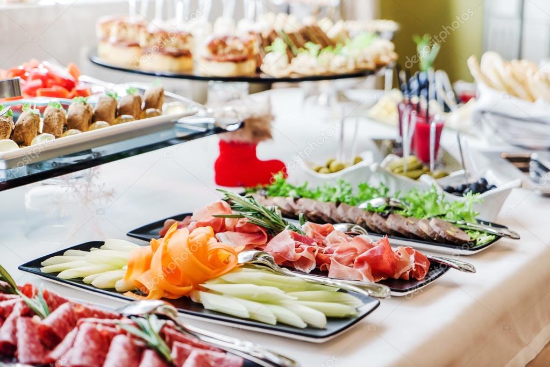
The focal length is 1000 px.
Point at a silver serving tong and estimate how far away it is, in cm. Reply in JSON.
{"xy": [311, 278], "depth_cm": 97.5}
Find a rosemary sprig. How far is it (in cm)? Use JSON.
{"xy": [257, 213], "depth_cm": 111.2}
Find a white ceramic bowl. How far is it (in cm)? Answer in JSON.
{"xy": [486, 197], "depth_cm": 122.7}
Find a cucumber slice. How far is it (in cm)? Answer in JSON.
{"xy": [250, 292], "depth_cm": 94.5}
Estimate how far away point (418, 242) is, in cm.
111.8
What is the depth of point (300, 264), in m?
1.03
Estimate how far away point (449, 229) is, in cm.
112.2
